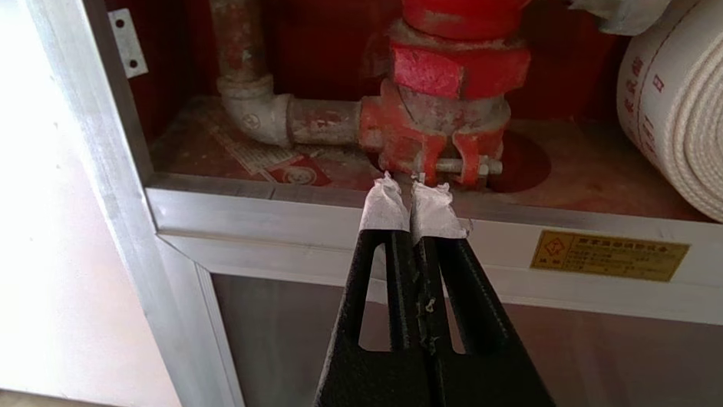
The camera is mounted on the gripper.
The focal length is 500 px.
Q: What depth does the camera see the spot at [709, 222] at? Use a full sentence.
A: The spot at [709, 222] appears at a camera distance of 32.7 cm.
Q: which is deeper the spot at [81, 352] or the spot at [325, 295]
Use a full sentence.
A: Of the spot at [81, 352] and the spot at [325, 295], the one sitting further away is the spot at [81, 352].
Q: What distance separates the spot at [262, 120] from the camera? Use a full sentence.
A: The distance between the lens and the spot at [262, 120] is 37.9 cm.
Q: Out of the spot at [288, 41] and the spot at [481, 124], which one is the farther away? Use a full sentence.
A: When the spot at [288, 41] and the spot at [481, 124] are compared by camera distance, the farther is the spot at [288, 41].
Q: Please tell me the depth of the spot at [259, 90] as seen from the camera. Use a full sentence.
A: The spot at [259, 90] is at a depth of 37.0 cm.
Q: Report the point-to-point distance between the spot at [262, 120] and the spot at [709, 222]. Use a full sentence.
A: From the spot at [262, 120] to the spot at [709, 222] it is 31.8 cm.
